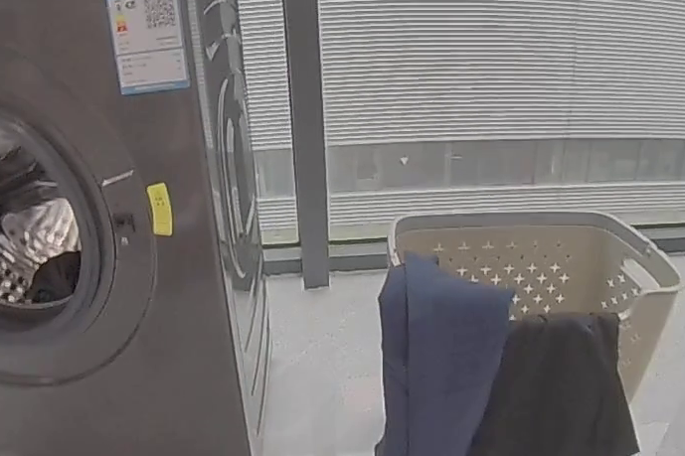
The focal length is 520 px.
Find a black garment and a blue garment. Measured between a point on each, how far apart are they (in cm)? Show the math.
Black garment: pixel (557, 414), depth ≈ 56.8 cm
Blue garment: pixel (444, 325), depth ≈ 53.5 cm
Offset in the image plane ≈ 19.9 cm
Depth offset = 56.8 - 53.5 = 3.3 cm
Distance = sqrt(offset in the image plane^2 + depth offset^2) = sqrt(19.9^2 + 3.3^2) = 20.2 cm
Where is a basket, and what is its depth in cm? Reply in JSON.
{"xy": [564, 261], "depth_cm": 77.6}
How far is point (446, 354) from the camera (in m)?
0.54
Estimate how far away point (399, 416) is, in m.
0.58
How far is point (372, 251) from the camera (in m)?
1.34
